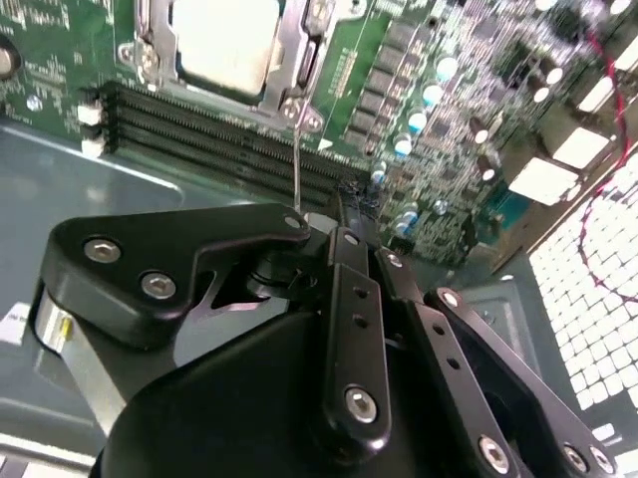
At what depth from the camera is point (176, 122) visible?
0.207m

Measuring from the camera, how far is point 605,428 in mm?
123

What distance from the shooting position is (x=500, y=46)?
162mm

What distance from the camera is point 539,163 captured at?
0.164m

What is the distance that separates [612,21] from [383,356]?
160mm

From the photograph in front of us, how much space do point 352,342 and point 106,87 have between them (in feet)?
0.612

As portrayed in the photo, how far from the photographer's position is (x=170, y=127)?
0.209 meters

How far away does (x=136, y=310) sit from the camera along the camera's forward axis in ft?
0.215

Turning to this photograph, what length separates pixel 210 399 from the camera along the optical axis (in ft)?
0.197

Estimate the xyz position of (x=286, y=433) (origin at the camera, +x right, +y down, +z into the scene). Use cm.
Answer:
(-0.5, 3.0, 6.1)

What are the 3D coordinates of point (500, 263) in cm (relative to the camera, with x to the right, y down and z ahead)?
(9.6, 1.4, 20.5)

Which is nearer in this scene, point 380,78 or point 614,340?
point 614,340

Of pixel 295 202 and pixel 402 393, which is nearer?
pixel 402 393

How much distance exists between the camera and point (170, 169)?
0.749ft

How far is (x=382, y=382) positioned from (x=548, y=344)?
12.3cm

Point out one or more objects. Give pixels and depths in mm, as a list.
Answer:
- cpu (224, 40): 168 mm
- thin locking lever (295, 150): 208 mm
- green board (60, 59): 194 mm

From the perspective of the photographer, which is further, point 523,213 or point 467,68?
point 523,213

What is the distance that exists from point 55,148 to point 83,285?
0.198 meters
